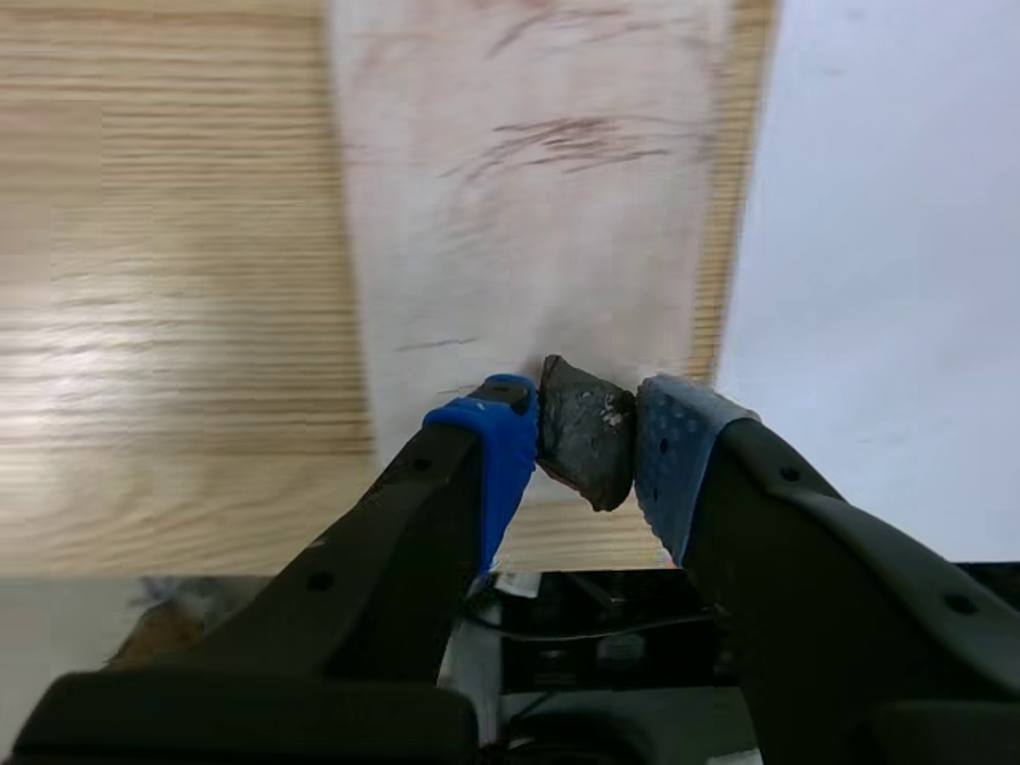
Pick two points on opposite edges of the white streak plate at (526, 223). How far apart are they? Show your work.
Real size ≈ 6.2 cm
Edges: (349, 230), (705, 230)
Size in the image = 705 − 349 = 356 px
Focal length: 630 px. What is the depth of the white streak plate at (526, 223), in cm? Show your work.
Depth = focal length × real size ÷ size in the image = 630 × 6.2 ÷ 356 = 11.0 cm
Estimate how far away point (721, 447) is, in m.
0.113
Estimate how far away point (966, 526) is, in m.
0.162
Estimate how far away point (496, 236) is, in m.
0.109
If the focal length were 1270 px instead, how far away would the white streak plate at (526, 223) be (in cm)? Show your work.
Depth = focal length × real size ÷ size in the image = 1270 × 6.2 ÷ 356 = 22.1 cm
